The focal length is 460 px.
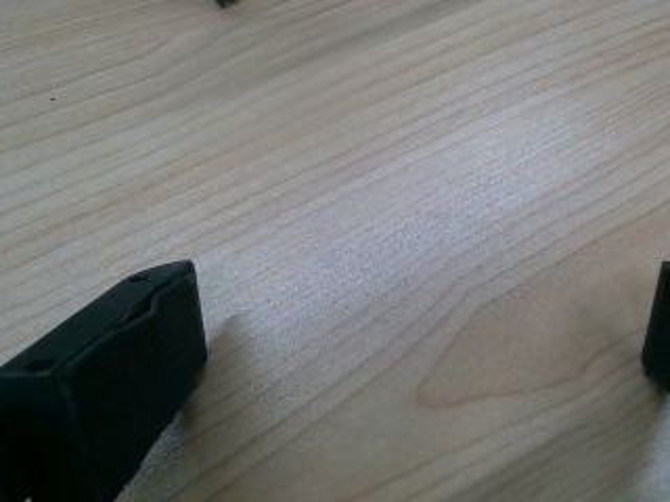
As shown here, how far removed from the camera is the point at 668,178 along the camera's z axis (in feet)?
0.359

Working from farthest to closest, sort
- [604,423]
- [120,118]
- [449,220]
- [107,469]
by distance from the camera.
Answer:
1. [120,118]
2. [449,220]
3. [604,423]
4. [107,469]

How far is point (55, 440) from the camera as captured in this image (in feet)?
0.194

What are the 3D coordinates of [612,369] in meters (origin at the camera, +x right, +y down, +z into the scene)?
(0.058, 0.025, 0.090)

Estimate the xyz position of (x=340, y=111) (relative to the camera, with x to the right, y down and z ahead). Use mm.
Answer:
(2, -39, 128)

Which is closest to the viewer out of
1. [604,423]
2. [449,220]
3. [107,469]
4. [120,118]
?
[107,469]

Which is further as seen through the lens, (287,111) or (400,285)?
(287,111)

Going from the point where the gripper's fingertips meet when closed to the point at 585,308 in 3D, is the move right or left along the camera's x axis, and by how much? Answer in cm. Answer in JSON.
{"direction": "right", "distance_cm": 3.6}

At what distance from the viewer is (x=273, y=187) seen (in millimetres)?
118

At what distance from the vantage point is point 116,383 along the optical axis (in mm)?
66

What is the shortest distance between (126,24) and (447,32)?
102 mm

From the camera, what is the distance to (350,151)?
12.1cm

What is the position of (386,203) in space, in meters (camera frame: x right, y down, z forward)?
(0.013, -0.012, 0.113)

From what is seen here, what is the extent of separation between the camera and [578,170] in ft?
0.370

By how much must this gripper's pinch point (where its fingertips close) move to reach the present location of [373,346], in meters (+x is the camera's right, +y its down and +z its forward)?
(-0.012, 0.013, -0.015)

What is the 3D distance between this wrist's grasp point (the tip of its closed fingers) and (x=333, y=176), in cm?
3.4

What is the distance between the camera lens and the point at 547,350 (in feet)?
0.305

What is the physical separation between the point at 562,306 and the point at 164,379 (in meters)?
0.081

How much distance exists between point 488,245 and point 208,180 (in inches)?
2.86

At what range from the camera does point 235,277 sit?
0.107 meters

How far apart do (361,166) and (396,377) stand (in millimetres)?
55

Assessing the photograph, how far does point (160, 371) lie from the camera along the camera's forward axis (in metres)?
0.075

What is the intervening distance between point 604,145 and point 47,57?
6.51 inches

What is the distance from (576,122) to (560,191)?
25mm

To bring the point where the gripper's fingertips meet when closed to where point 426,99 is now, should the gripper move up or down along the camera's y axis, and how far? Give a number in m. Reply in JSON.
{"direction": "up", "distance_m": 0.051}

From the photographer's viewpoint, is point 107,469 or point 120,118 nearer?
point 107,469

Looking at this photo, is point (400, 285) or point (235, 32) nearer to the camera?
point (400, 285)
